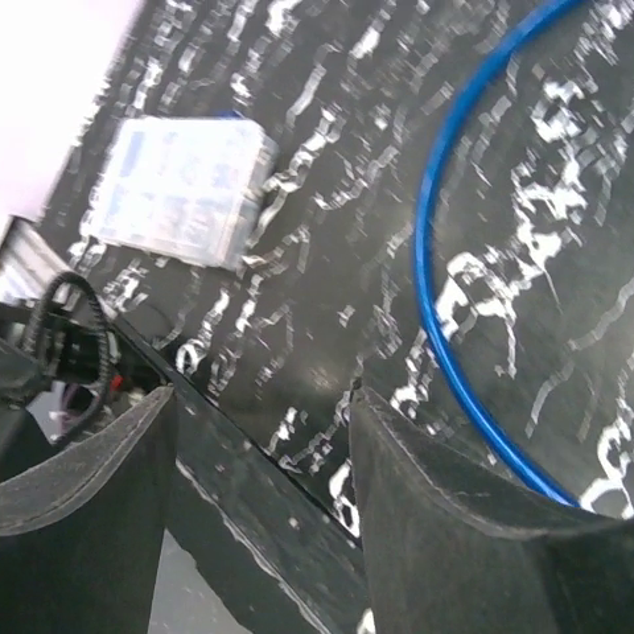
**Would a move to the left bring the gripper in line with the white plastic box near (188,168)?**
Yes.

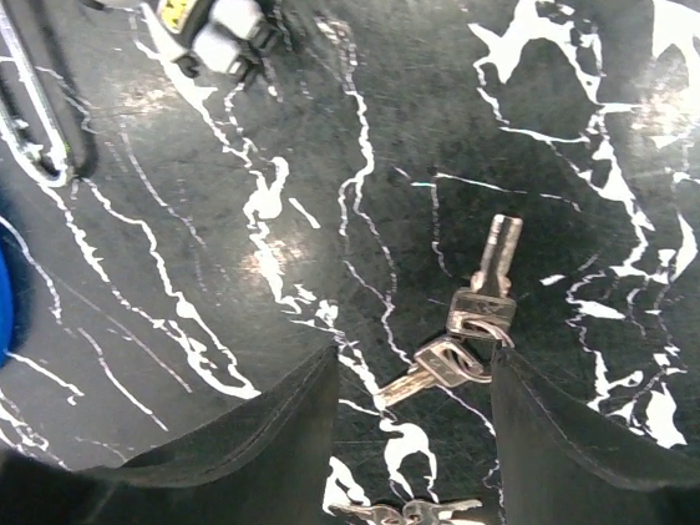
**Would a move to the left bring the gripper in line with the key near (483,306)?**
No.

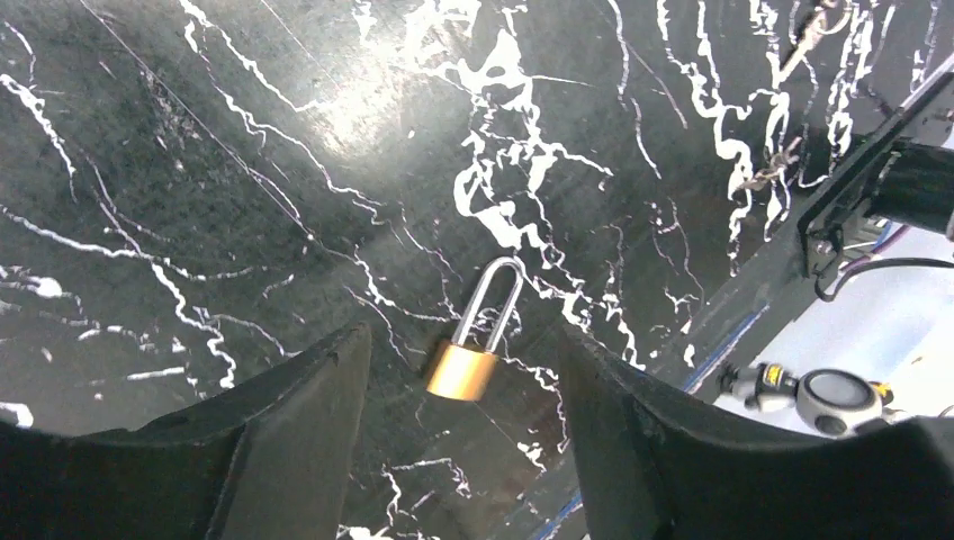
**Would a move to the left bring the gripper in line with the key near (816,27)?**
No.

